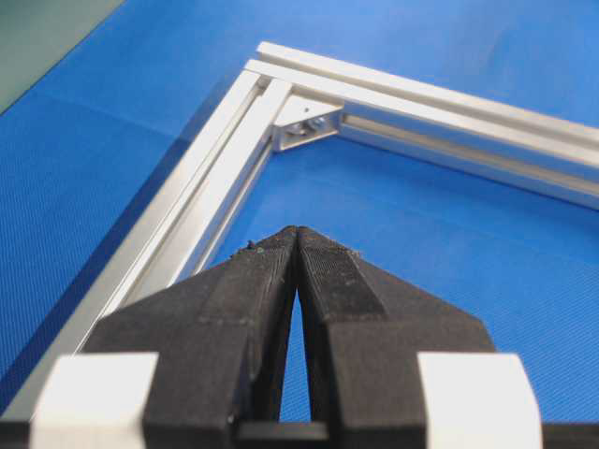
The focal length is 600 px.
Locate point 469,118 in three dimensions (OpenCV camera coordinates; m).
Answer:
(0.083, -0.047, 0.272)

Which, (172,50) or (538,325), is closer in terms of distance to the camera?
(538,325)

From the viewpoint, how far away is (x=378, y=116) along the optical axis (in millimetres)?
282

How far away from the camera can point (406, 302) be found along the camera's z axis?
0.086 m

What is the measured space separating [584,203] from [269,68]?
6.49 inches

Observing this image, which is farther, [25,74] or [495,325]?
[25,74]

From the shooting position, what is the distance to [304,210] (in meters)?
0.274

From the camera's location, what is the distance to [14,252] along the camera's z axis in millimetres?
250

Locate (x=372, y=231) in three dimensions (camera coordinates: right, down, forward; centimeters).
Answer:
(3.8, 0.5, 26.8)

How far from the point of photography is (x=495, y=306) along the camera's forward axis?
24.7 centimetres

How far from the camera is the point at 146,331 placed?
74 mm

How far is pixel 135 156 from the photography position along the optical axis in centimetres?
28.9

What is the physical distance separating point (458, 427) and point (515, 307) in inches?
7.97

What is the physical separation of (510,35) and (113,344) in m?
0.373

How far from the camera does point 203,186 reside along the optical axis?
0.800ft

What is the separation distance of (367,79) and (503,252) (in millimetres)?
102

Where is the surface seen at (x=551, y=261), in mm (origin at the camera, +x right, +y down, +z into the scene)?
(117, 18, 264)

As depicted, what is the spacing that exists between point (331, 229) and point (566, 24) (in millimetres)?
247

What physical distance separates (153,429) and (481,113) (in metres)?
0.249

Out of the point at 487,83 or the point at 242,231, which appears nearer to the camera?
the point at 242,231

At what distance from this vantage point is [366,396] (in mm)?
64
